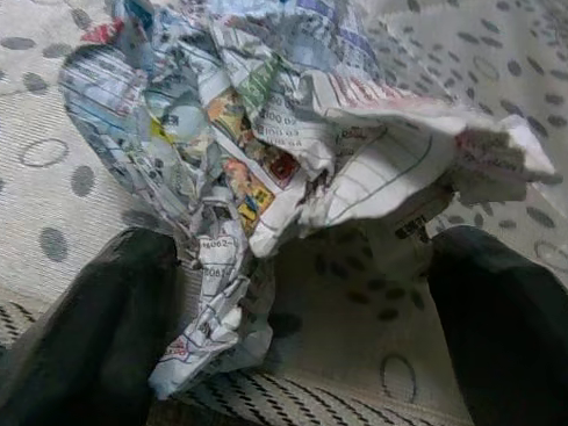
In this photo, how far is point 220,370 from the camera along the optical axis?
8.0cm

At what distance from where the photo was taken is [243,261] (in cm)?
7.7

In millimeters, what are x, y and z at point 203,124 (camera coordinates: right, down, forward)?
(-15, -17, 89)

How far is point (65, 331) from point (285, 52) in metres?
0.077

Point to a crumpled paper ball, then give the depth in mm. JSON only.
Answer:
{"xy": [266, 139], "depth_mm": 79}

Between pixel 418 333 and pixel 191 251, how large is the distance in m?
0.052

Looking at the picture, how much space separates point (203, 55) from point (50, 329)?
0.056 metres

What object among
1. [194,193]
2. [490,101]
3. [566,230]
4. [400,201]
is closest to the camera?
[400,201]

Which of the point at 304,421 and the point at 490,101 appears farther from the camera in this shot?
the point at 490,101

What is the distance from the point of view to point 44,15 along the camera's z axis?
0.137m

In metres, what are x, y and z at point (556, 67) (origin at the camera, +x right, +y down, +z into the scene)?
(0.100, -0.054, 0.178)

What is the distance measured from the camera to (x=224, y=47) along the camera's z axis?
0.086m

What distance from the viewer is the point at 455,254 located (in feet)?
0.289

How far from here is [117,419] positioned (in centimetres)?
6.5

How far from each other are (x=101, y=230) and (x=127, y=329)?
0.132 feet

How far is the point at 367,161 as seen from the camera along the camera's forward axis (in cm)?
6.8

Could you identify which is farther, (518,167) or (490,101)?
(490,101)

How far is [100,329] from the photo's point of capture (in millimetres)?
62
